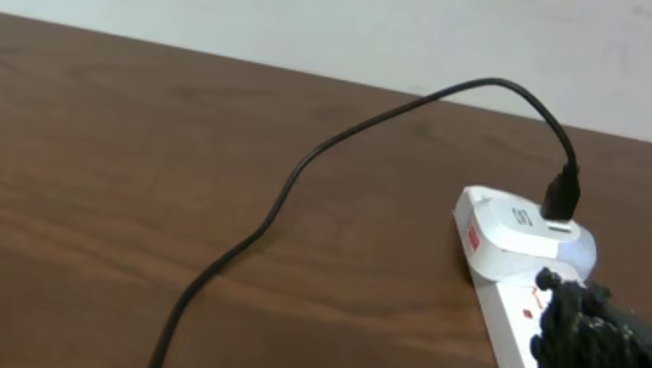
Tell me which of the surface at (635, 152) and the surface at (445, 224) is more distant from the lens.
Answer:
the surface at (635, 152)
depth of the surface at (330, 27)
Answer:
~591 millimetres
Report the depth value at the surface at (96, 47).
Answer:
~563 millimetres
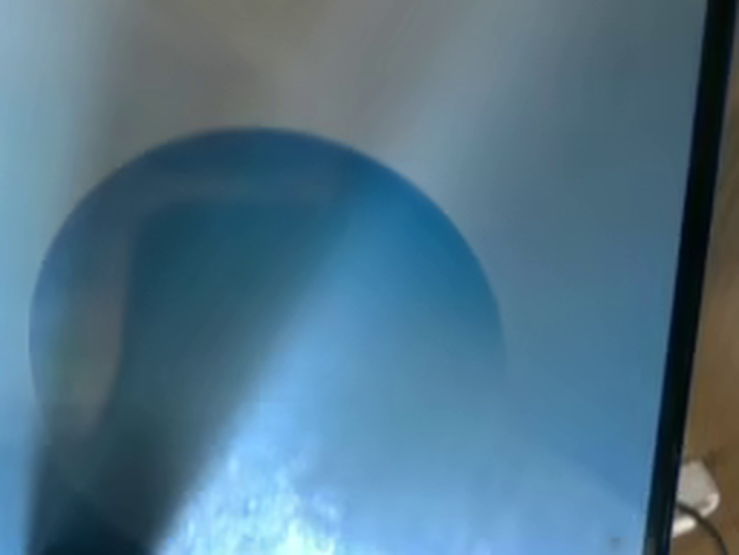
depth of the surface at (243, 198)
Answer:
~81 millimetres
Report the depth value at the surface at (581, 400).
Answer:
~84 millimetres
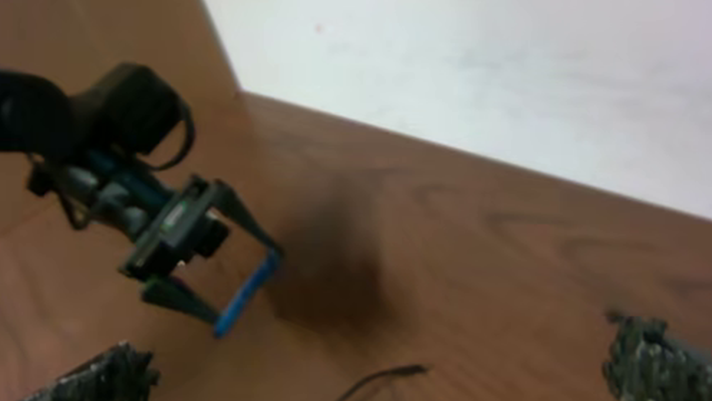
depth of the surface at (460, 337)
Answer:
~449 millimetres
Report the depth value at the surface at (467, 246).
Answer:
~537 millimetres
